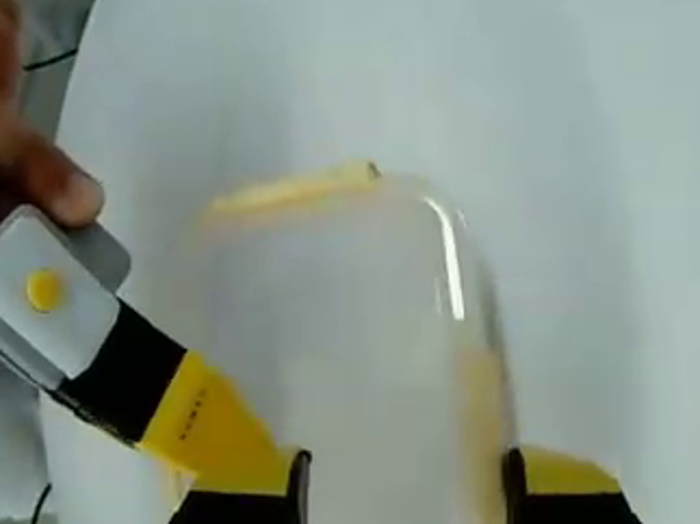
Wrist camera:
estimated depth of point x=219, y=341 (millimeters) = 229
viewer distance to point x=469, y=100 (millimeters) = 203
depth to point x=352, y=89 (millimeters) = 226
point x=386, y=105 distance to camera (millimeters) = 217
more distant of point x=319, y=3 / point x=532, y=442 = point x=319, y=3
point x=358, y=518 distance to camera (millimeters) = 188
